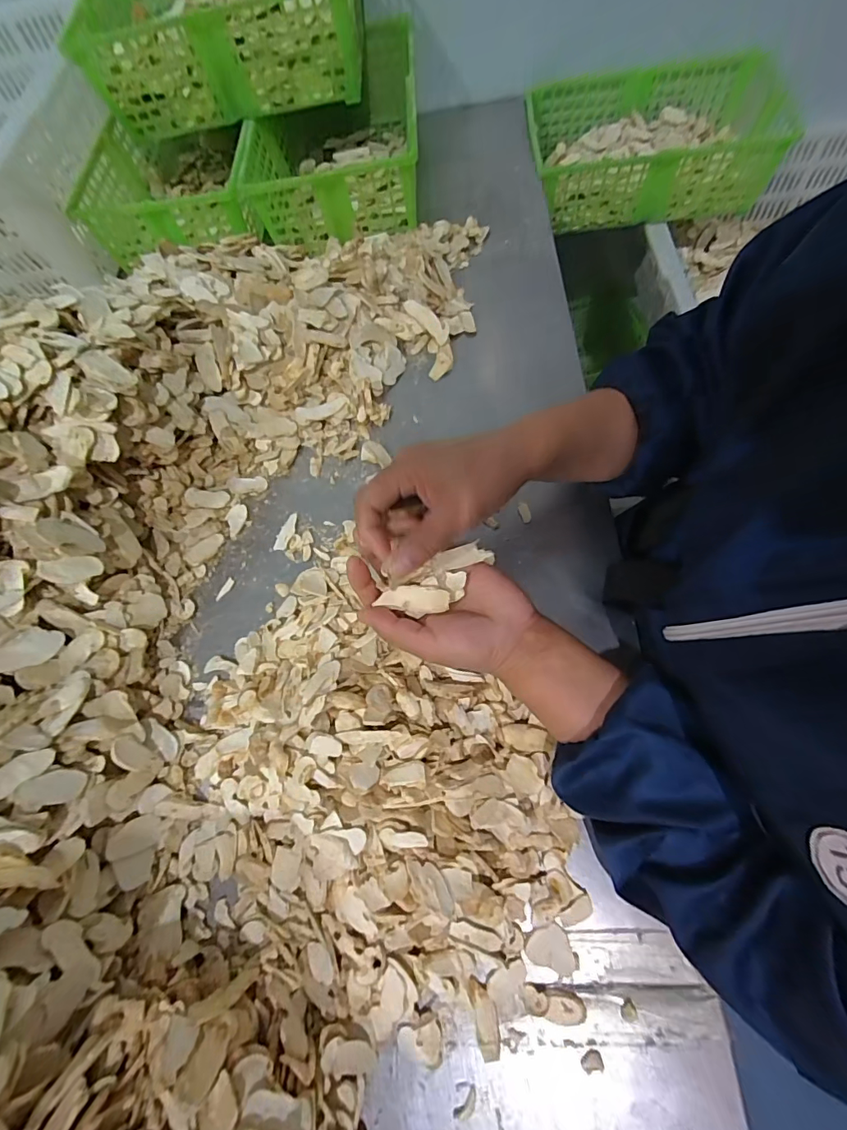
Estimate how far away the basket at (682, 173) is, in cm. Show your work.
Edges: (536, 164), (802, 124)
Actual size ≈ 40.9 cm
Size in the image = √((802 - 536)² + (164 - 124)²) = 269 px
Focal length ≈ 460 px
Distance = focal length · actual size / size in the image = 460 · 40.9 / 269 = 69.9 cm
